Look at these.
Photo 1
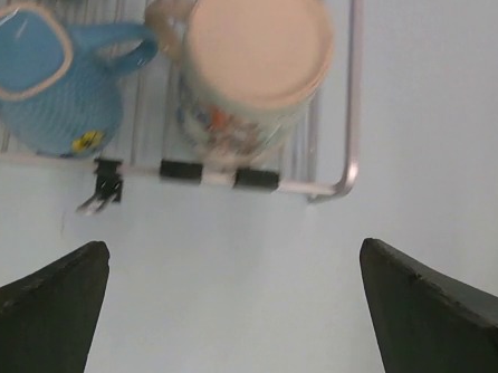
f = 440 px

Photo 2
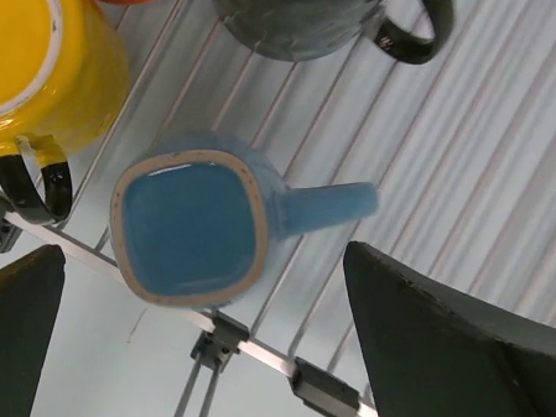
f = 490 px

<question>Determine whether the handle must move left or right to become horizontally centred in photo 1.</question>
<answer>right</answer>
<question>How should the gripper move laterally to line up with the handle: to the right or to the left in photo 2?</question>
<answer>right</answer>
